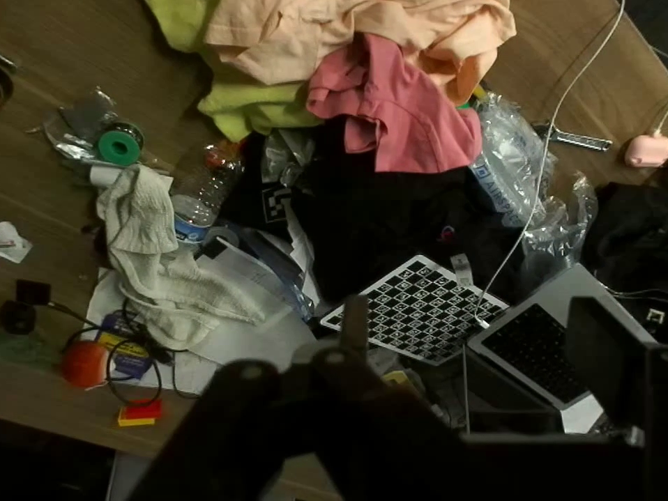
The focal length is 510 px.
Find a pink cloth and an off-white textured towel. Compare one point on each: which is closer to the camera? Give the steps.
Pink cloth: pixel (369, 87), depth ≈ 58.4 cm
Off-white textured towel: pixel (183, 296), depth ≈ 81.2 cm
Depths: 58.4 < 81.2
Closer to the camera: pink cloth
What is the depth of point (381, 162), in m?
0.619
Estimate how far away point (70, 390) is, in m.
0.953
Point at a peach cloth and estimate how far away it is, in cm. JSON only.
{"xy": [273, 36], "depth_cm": 55.9}
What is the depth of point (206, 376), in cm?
99.0
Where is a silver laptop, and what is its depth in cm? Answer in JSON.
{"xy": [521, 341], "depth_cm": 83.4}
